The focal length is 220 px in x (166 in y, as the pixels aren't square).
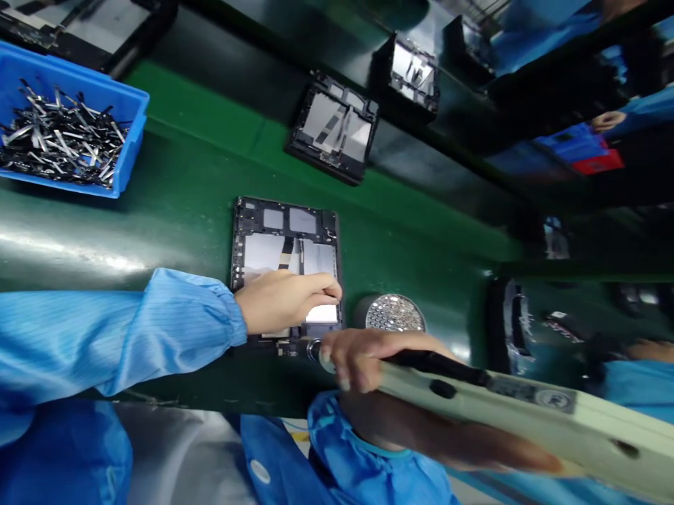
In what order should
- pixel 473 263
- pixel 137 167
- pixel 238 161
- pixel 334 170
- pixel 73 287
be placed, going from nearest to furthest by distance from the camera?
pixel 73 287, pixel 137 167, pixel 238 161, pixel 334 170, pixel 473 263

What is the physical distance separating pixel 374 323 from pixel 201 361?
0.867 feet

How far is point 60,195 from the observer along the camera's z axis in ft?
0.414

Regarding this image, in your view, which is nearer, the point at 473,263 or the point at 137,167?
the point at 137,167

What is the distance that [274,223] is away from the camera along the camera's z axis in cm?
28.0

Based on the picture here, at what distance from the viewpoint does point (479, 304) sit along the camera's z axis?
0.601 metres

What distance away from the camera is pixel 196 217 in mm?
218

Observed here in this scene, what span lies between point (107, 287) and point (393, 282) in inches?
16.16

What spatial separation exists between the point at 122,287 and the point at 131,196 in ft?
0.437

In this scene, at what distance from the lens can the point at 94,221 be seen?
142 mm

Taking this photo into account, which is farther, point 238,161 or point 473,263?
point 473,263

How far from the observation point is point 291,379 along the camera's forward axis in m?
0.259

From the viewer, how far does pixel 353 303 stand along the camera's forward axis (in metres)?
0.372

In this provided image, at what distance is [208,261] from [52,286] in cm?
15.7

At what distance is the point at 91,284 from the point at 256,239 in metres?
0.188

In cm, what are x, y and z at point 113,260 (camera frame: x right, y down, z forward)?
(-20.0, 1.1, 14.7)

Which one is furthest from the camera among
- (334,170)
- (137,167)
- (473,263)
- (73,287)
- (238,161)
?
(473,263)

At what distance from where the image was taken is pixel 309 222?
1.055 feet

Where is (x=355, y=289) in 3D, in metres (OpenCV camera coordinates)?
(0.024, 0.072, 0.379)

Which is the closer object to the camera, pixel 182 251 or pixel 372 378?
pixel 372 378

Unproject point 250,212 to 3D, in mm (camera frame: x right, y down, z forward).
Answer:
(-93, -65, 258)

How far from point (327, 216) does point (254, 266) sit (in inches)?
5.91

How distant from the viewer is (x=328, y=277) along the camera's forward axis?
0.233m
